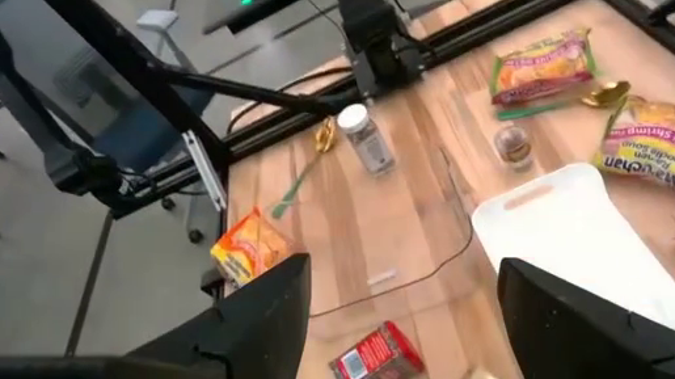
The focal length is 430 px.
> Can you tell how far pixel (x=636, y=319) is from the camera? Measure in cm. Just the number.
6.7
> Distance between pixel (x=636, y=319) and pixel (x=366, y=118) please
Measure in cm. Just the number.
54.8
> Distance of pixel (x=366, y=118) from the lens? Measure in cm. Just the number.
60.1
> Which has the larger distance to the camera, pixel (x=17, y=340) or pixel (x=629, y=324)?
pixel (x=17, y=340)
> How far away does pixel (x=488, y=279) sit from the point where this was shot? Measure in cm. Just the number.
48.6
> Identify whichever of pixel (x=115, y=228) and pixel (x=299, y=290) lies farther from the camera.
pixel (x=115, y=228)
